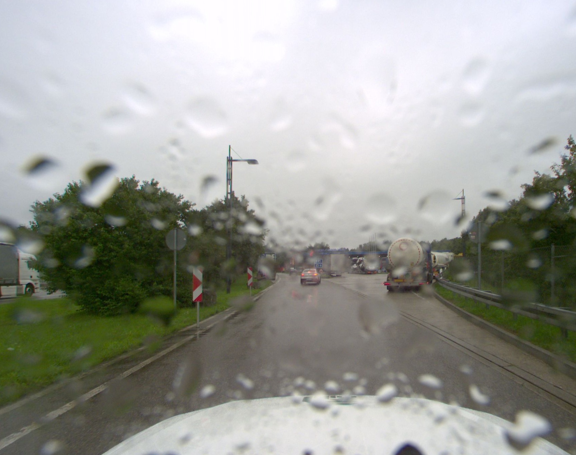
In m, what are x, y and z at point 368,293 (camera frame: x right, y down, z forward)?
(4.88, 3.87, 19.05)

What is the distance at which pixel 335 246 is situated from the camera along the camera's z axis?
187 feet

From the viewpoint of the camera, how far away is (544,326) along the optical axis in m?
6.04

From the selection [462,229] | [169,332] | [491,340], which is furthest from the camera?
[462,229]

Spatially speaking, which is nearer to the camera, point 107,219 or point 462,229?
point 107,219

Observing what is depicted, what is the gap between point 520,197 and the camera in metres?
18.5

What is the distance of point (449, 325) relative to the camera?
7.69 meters

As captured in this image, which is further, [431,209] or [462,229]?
[462,229]

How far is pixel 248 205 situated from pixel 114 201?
28.9 m

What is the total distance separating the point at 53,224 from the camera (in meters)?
12.4

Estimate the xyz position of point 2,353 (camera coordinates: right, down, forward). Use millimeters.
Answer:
(-4769, 2142, 5956)

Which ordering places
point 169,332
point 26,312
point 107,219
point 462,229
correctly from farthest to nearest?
1. point 462,229
2. point 26,312
3. point 107,219
4. point 169,332

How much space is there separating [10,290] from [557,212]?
36.4m

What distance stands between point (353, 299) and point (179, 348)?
348 inches

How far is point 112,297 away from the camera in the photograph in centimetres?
1263

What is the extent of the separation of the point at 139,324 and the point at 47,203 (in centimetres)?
652

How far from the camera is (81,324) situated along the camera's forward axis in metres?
9.78

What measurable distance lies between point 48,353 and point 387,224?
17.2m

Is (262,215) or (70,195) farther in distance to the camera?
(262,215)

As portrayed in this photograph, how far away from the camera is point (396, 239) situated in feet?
63.6

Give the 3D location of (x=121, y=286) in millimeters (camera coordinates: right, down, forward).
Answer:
(-5491, 2014, 11650)

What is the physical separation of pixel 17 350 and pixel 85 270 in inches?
238

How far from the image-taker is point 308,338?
694 centimetres
